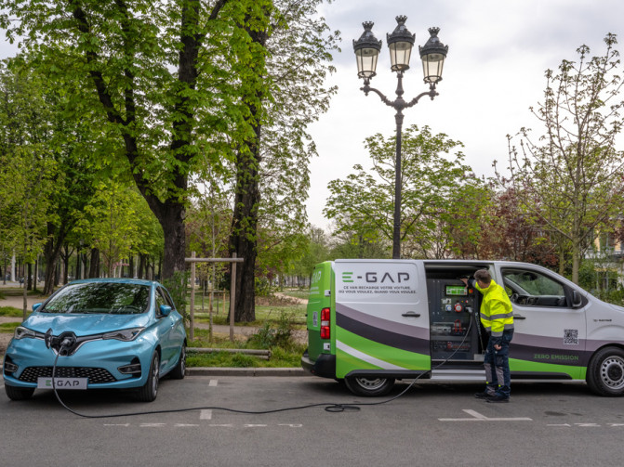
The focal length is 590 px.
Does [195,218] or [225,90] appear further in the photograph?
[195,218]

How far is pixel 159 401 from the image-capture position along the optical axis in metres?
7.81

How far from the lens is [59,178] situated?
1154 inches

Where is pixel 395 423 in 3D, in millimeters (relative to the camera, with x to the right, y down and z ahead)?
(974, 2218, 6811)

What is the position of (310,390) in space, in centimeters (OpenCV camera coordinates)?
(-3, 244, 911)

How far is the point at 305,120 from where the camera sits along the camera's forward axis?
2097 cm

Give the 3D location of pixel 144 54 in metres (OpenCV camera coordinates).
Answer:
(-3.45, -3.70, 12.11)

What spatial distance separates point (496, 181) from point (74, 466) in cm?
1812

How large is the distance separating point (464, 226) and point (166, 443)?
49.0 ft

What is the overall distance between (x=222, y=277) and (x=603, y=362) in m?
25.2

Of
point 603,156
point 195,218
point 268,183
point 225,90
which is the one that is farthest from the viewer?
point 268,183

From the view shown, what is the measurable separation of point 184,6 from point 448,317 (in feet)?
27.9

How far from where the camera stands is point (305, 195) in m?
21.5

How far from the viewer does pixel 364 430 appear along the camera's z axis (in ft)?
21.2

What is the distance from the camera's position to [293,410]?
7.50 m

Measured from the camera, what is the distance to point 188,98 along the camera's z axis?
40.6 feet

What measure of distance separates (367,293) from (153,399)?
3.25 m

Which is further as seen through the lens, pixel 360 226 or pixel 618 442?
pixel 360 226

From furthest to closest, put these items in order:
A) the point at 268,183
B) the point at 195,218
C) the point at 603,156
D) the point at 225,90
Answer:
the point at 268,183
the point at 195,218
the point at 603,156
the point at 225,90

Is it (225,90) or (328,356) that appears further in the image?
(225,90)

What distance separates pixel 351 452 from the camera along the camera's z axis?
219 inches

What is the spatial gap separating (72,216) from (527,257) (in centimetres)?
2665

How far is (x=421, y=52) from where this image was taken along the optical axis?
12.2 m
